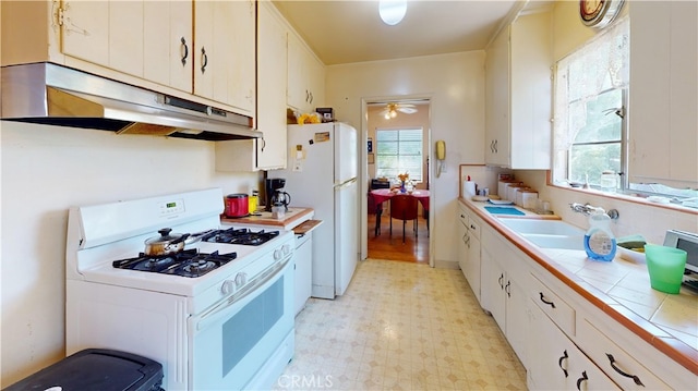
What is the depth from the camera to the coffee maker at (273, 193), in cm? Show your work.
Edge pixels: (269, 178), (269, 210)
Physical span parallel to the image plane ≈ 29.0 cm
Span in pixels = 210 − 178 = 32 px
Focal length ≈ 280 px
Depth = focal length × physical span / span in pixels = 280 × 29.0 / 32 = 253.8 cm
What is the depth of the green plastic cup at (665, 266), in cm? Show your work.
Edge pixels: (665, 246), (665, 293)
Physical span parallel to the image plane ≈ 16.2 cm
Span in pixels = 293 − 246 = 47 px
Depth = focal length × physical span / span in pixels = 280 × 16.2 / 47 = 96.5 cm
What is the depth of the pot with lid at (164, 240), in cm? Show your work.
Edge pixels: (144, 243), (190, 236)
Physical span parallel to the image plane ≈ 21.1 cm
Span in pixels = √((190 − 144)² + (243 − 236)²) = 47 px
Depth = focal length × physical span / span in pixels = 280 × 21.1 / 47 = 125.7 cm
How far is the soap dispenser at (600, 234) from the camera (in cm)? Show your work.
Edge pixels: (600, 207), (600, 261)
Physical span parallel to the image plane ≈ 24.6 cm
Span in pixels = 261 − 207 = 54 px
Depth = focal length × physical span / span in pixels = 280 × 24.6 / 54 = 127.6 cm
